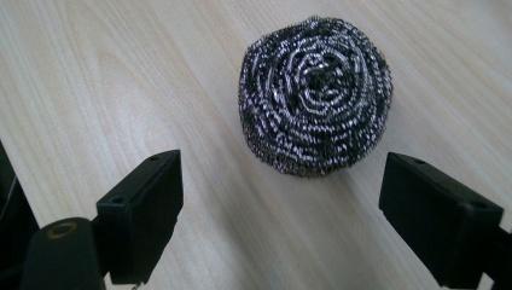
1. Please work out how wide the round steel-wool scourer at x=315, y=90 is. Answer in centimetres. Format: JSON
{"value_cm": 5.8}
